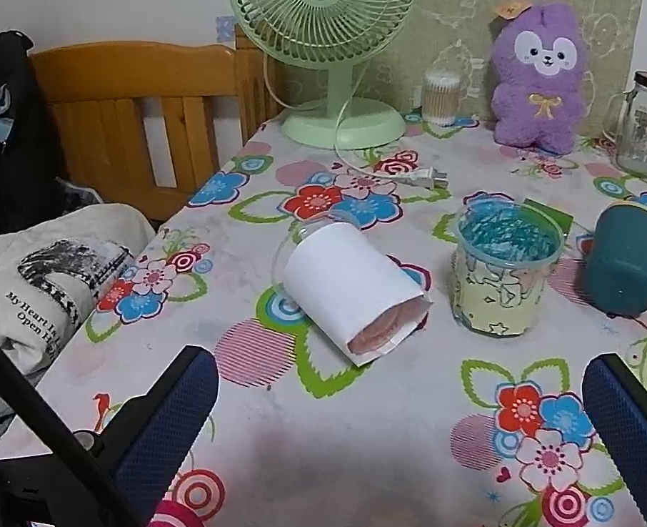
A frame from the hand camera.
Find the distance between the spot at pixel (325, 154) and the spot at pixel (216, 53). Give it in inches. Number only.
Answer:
11.5
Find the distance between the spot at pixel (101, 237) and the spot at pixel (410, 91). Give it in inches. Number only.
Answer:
20.9
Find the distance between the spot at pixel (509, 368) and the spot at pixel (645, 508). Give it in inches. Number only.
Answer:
8.5
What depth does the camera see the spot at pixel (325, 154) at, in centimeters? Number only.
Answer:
54.3
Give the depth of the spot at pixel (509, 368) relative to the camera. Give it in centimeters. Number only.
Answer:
27.0
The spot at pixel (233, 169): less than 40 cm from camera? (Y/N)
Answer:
N
